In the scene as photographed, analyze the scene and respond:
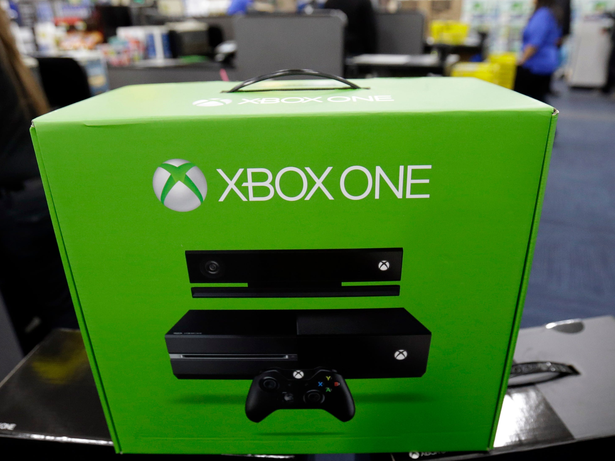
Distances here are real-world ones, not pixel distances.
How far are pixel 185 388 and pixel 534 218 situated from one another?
37cm

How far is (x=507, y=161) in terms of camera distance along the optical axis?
422mm

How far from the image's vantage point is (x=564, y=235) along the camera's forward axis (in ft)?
8.97

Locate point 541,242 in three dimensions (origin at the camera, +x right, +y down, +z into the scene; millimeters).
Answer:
(1211, 65, 2654)

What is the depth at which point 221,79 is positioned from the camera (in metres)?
1.88

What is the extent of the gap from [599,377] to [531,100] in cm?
52

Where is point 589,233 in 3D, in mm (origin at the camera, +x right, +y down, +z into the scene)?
(1513, 19, 2755)

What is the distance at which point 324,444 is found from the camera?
55 cm

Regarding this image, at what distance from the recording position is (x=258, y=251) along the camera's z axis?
1.49ft

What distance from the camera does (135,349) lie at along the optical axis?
19.6 inches

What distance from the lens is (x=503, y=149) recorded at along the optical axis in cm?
42

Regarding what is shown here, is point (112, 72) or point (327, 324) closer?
point (327, 324)

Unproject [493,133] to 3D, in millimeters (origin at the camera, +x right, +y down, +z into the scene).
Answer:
(147, -75, 412)

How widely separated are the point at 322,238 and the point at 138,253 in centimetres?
16

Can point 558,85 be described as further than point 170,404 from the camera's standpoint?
Yes

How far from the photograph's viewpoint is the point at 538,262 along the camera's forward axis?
2.42m

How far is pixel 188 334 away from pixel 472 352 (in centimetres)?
28

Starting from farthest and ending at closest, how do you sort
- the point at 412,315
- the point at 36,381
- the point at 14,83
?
1. the point at 14,83
2. the point at 36,381
3. the point at 412,315

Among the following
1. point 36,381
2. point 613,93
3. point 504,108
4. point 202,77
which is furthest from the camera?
point 613,93

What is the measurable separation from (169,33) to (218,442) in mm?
3014

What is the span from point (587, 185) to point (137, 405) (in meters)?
3.66

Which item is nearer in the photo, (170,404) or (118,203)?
(118,203)

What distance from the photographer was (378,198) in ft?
1.43
